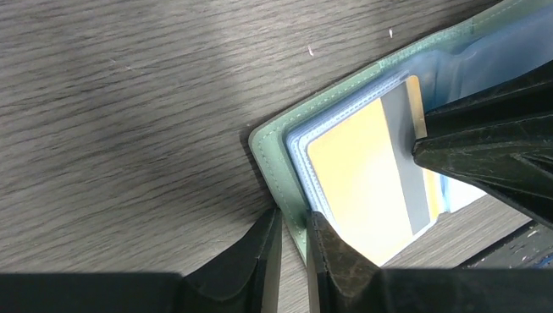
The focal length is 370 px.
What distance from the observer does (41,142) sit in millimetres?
103

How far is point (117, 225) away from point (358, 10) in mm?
110

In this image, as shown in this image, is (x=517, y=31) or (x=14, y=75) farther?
(x=517, y=31)

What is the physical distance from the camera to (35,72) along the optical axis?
96 mm

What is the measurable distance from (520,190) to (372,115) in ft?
0.224

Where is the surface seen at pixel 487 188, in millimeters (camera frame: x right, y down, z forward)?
(87, 13, 144)

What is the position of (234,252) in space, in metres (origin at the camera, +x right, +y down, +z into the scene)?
(-0.011, 0.025, 0.095)

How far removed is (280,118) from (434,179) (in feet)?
0.294

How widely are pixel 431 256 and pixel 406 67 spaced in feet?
0.449

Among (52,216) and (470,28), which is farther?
(470,28)

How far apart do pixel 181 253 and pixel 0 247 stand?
0.178ft

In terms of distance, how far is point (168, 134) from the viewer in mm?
118

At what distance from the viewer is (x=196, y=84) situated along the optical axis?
0.114 meters

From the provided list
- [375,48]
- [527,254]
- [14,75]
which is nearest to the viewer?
[14,75]

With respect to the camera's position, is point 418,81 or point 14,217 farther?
point 418,81

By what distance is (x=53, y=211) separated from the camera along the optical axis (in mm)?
112

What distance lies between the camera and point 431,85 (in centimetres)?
14.8

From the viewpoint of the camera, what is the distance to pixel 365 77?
138mm

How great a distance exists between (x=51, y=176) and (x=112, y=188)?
1.7cm

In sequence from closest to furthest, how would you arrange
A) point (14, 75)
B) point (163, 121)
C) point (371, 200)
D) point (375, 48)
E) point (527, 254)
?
point (14, 75) → point (163, 121) → point (375, 48) → point (371, 200) → point (527, 254)

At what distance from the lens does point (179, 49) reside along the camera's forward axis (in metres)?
0.108

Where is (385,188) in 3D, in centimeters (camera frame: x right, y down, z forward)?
(4.8, 1.4, 15.9)

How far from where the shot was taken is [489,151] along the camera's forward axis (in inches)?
5.02
